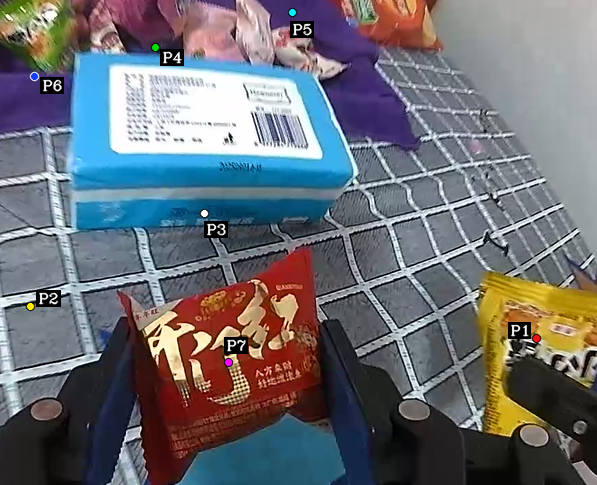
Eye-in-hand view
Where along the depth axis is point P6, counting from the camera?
20.4 cm
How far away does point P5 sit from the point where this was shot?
40.6 cm
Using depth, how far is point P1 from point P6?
29.0 cm
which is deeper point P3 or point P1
Point P3
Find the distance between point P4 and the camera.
29.5 cm
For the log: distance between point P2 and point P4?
22.4 cm
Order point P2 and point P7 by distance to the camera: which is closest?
Point P7
